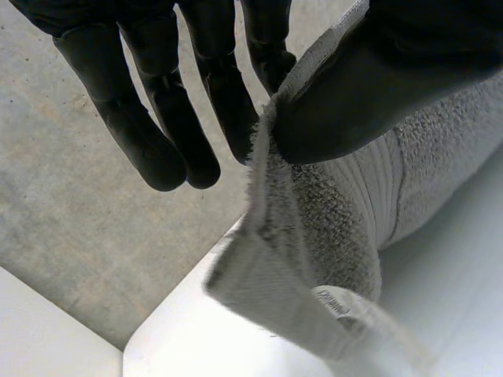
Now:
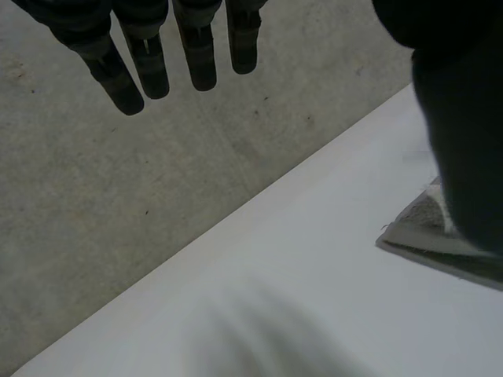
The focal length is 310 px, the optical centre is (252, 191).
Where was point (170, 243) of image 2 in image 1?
[226, 218]
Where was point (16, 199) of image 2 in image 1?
[103, 205]
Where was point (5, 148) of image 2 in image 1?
[86, 165]
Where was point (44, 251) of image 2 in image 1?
[132, 242]
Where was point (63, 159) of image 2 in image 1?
[130, 165]
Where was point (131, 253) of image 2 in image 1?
[197, 232]
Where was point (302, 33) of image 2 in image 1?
[304, 11]
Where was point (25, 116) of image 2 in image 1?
[95, 137]
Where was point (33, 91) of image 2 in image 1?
[96, 115]
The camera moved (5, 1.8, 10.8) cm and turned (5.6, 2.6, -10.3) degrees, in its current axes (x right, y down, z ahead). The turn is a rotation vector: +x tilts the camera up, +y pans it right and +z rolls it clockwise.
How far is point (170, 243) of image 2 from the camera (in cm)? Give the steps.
Match in image 1: (226, 218)
Lens distortion: small
With the camera's turn undone = (226, 218) rotated by (-5.6, -2.6, 10.3) degrees = (204, 242)
Disparity in x = 204 - 170 = 34 px
Pixels from centre = 204 - 252 = -48 px
Depth = (focal length * move right - pixels from centre * move ahead) / disparity = (310 * 5 - (-48) * 10.8) / 34 = (1550 - (-518.4)) / 34 = 2068.4 / 34 = 60.8 cm
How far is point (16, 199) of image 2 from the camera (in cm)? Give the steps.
Match in image 1: (103, 205)
Lens distortion: small
With the camera's turn undone = (103, 205) rotated by (-5.6, -2.6, 10.3) degrees = (82, 207)
Disparity in x = 82 - 16 = 66 px
Pixels from centre = 82 - 252 = -170 px
Depth = (focal length * move right - pixels from centre * move ahead) / disparity = (310 * 5 - (-170) * 10.8) / 66 = (1550 - (-1836)) / 66 = 3386 / 66 = 51.3 cm
